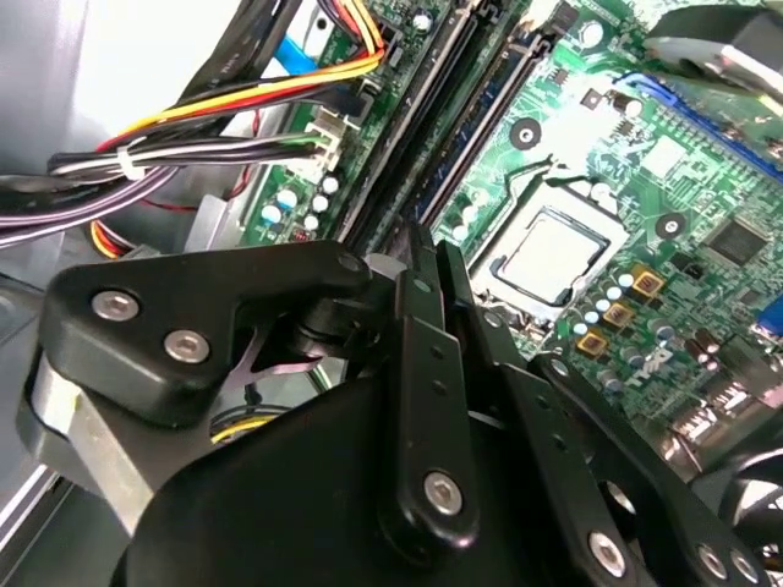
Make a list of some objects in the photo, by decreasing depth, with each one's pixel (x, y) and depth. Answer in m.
green computer motherboard: [614, 234]; 0.199 m
blue cable: [644, 83]; 0.161 m
blue cable: [289, 54]; 0.138 m
multicolored cable bundle: [136, 163]; 0.136 m

